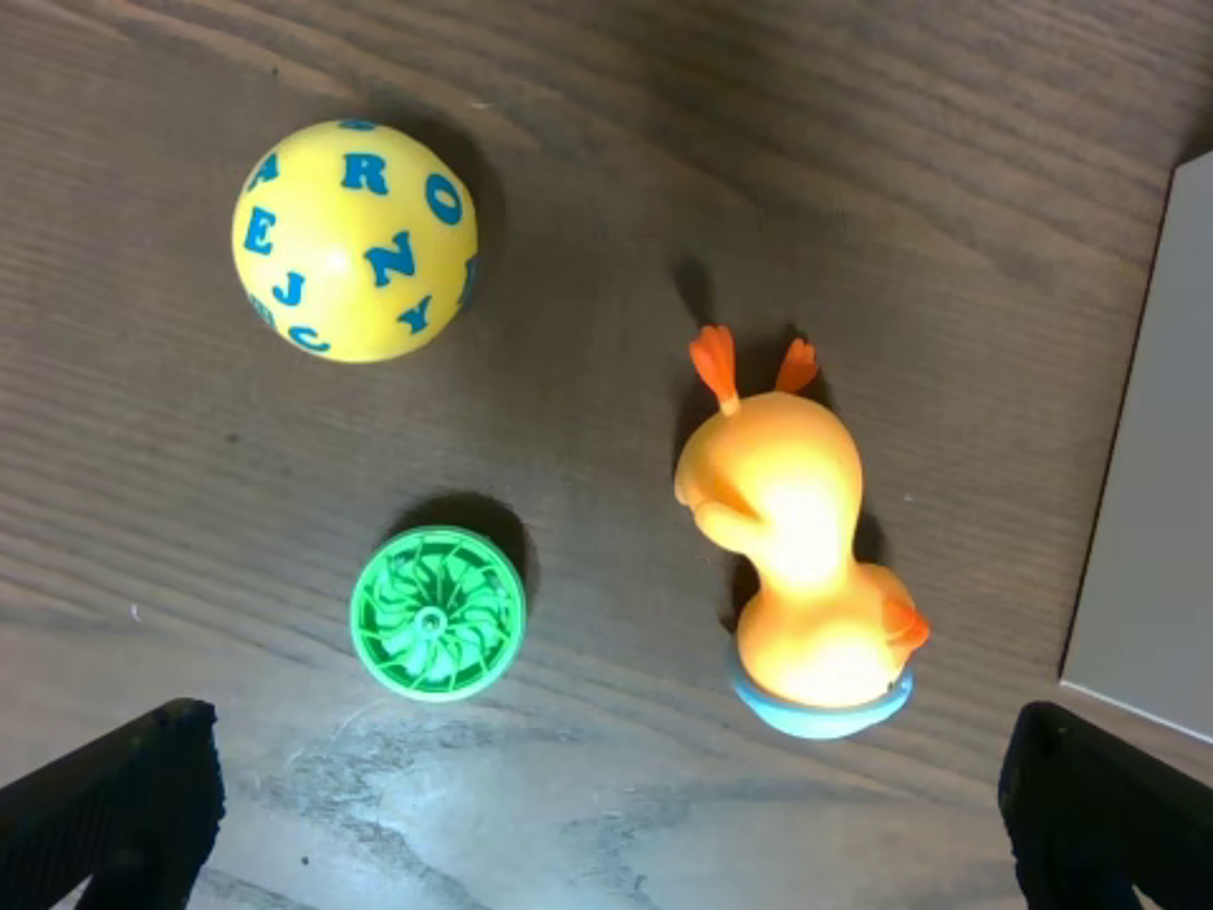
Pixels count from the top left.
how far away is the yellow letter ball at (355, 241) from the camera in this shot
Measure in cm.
20.2cm
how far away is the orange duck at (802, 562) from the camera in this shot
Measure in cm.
22.9cm
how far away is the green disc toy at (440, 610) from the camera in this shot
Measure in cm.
24.0cm
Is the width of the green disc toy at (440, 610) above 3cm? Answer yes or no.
yes
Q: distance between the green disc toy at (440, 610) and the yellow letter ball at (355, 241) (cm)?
10.6cm
